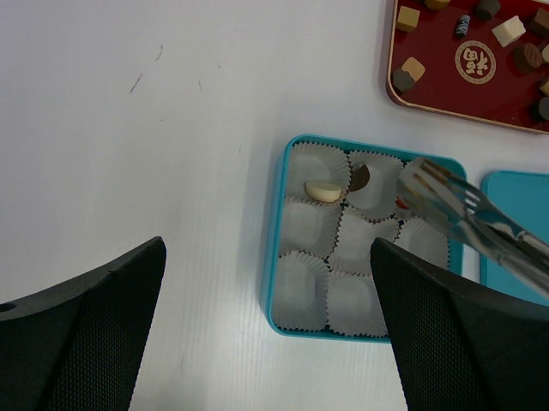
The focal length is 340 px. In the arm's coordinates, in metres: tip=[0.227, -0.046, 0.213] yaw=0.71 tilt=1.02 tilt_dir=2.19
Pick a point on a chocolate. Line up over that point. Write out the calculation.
Chocolate: at (527, 56)
Spot straight below the gripper: (240, 251)
Offset right in the image ≈ 0.338 m
Offset up in the image ≈ 0.230 m
Image right, in the arm's axes = (cos(yaw), sin(yaw)) = (cos(0.71), sin(0.71)) = (0.758, 0.652)
Image up, in the arm's axes = (-sin(yaw), cos(yaw)) = (-0.652, 0.758)
Move = offset right · image right + offset up · image up = 0.338 · (0.758, 0.652) + 0.230 · (-0.652, 0.758) = (0.106, 0.395) m
New position = tip + move = (0.227, -0.046) + (0.106, 0.395) = (0.333, 0.349) m
Distance to move = √(0.106² + 0.395²) = 0.409 m
Lined up before the move (within 0.02 m)? 0.409 ≥ 0.02, so no
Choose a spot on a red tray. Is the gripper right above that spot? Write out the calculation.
Red tray: at (502, 100)
Spot straight below the gripper: (240, 251)
Offset right in the image ≈ 0.313 m
Offset up in the image ≈ 0.180 m
Image right, in the arm's axes = (cos(yaw), sin(yaw)) = (cos(0.71), sin(0.71)) = (0.758, 0.652)
Image up, in the arm's axes = (-sin(yaw), cos(yaw)) = (-0.652, 0.758)
Move = offset right · image right + offset up · image up = 0.313 · (0.758, 0.652) + 0.180 · (-0.652, 0.758) = (0.120, 0.341) m
New position = tip + move = (0.227, -0.046) + (0.120, 0.341) = (0.347, 0.295) m
Distance to move = √(0.120² + 0.341²) = 0.361 m
Lined up (within 0.02 m)? 0.361 ≥ 0.02, so no
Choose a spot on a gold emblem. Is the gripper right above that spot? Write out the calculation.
Gold emblem: at (475, 60)
Spot straight below the gripper: (240, 251)
Offset right in the image ≈ 0.281 m
Offset up in the image ≈ 0.228 m
Image right, in the arm's axes = (cos(yaw), sin(yaw)) = (cos(0.71), sin(0.71)) = (0.758, 0.652)
Image up, in the arm's axes = (-sin(yaw), cos(yaw)) = (-0.652, 0.758)
Move = offset right · image right + offset up · image up = 0.281 · (0.758, 0.652) + 0.228 · (-0.652, 0.758) = (0.064, 0.356) m
New position = tip + move = (0.227, -0.046) + (0.064, 0.356) = (0.291, 0.310) m
Distance to move = √(0.064² + 0.356²) = 0.362 m
Lined up (within 0.02 m)? 0.362 ≥ 0.02, so no
